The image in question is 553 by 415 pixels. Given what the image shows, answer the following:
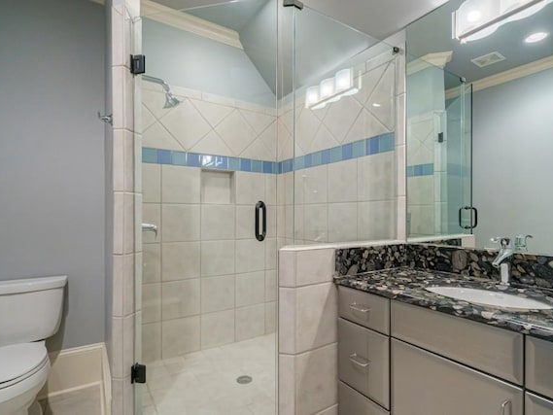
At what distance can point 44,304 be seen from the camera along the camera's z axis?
1.76 meters

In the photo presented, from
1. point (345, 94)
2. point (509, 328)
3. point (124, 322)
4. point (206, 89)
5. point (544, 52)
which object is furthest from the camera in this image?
point (206, 89)

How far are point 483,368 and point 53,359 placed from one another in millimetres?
2394

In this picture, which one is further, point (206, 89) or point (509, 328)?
point (206, 89)

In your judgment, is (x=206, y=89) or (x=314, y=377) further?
(x=206, y=89)

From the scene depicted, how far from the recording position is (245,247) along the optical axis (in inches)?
90.0

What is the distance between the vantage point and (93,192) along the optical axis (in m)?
2.02

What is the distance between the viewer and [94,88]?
6.66 feet

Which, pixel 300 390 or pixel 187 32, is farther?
pixel 187 32

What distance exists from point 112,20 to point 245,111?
40.1 inches

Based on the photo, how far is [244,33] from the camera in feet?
7.05

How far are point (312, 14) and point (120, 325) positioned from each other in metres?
1.91

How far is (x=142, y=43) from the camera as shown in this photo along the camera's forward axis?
1577 millimetres

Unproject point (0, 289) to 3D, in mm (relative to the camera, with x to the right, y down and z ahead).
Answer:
(-1571, 465, 1661)

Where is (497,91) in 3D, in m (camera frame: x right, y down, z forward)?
(1.00, -0.53, 1.24)

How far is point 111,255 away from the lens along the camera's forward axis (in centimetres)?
159

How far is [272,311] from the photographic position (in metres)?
2.11

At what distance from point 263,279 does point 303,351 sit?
1.09 metres

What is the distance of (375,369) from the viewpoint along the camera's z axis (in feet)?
3.60

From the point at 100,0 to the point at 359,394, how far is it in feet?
9.49

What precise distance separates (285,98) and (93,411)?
218 centimetres

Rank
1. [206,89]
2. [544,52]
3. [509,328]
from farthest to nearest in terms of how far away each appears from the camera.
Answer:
[206,89], [544,52], [509,328]

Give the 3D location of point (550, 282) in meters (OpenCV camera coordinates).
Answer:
(1.06, 0.29, 1.04)
